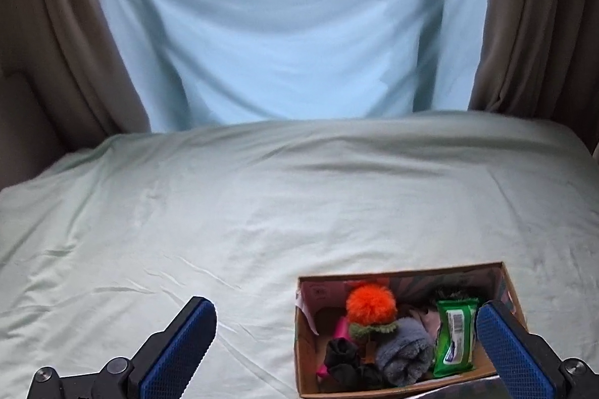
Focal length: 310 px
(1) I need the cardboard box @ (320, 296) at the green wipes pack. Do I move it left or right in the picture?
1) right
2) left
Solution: 1
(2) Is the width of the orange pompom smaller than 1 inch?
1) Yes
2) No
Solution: 2
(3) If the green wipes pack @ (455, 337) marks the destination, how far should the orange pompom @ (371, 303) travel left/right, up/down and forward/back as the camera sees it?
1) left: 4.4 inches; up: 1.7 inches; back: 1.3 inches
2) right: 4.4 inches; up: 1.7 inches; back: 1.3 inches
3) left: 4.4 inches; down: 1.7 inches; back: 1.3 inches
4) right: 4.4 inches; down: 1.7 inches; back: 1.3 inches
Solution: 4
